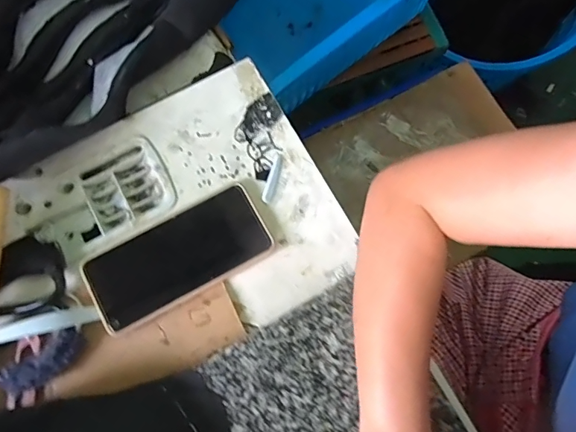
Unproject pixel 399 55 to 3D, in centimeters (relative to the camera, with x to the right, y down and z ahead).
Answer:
(19.9, -28.5, 76.7)

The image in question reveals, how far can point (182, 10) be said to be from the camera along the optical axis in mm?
462

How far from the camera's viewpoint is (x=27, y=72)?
1.384ft

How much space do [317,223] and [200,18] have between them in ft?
0.874

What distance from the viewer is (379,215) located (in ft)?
1.092

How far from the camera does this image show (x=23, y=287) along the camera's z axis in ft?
1.285

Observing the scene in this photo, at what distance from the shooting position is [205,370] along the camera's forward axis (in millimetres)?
357

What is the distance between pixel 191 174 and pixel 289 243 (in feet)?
0.383

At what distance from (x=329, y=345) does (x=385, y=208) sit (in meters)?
0.126

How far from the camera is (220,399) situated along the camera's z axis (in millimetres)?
352

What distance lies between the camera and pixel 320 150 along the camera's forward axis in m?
0.776

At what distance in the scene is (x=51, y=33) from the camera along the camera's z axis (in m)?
0.428

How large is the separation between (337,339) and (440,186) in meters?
0.154

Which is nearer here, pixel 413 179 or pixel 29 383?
pixel 413 179

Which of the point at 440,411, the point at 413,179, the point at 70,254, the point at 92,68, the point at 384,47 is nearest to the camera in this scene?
the point at 413,179

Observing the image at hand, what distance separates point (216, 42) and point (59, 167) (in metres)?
0.225

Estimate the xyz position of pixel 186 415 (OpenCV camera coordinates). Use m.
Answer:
(-0.080, 0.158, 0.340)

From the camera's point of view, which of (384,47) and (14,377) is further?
(384,47)

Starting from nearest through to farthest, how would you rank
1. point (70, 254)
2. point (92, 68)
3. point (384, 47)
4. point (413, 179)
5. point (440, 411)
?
point (413, 179), point (440, 411), point (70, 254), point (92, 68), point (384, 47)

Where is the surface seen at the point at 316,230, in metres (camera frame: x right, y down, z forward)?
(0.027, 0.014, 0.405)

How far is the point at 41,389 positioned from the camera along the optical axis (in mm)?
367

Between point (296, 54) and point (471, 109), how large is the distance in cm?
33.8

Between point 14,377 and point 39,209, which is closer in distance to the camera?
point 14,377
